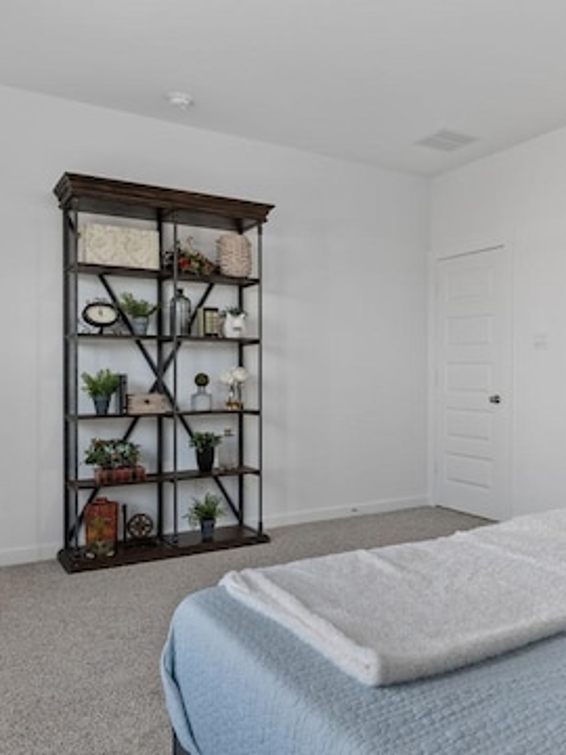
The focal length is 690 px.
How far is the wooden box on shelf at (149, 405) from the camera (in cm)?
407.4
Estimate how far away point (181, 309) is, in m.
4.223
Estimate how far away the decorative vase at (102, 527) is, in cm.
394.7
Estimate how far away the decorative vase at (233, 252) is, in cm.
443.4
